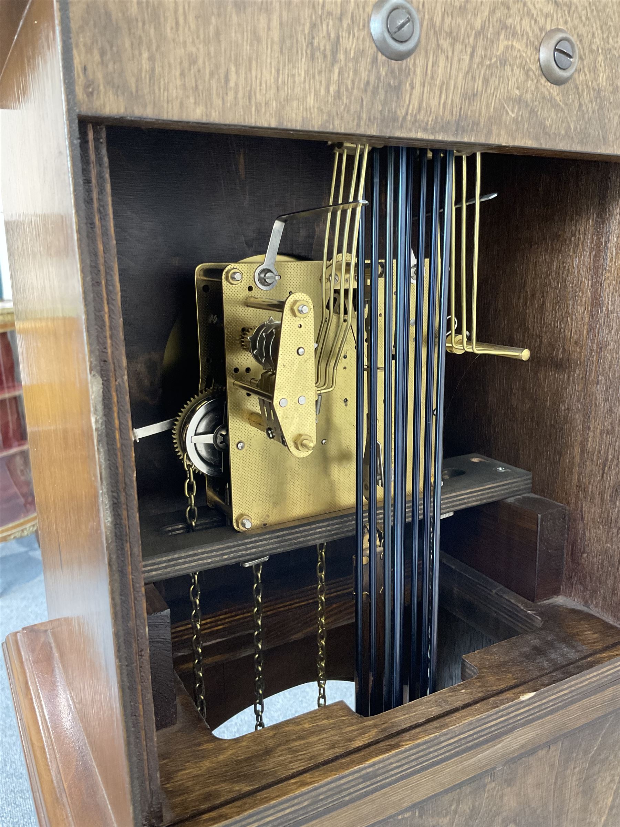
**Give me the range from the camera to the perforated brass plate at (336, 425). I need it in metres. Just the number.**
0.710

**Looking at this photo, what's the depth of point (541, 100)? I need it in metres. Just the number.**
0.559

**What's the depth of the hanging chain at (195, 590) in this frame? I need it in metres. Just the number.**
0.683

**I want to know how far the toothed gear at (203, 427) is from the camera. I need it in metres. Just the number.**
0.678

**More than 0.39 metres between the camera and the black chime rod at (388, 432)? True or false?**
true

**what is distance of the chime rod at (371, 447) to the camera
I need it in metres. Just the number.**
0.651

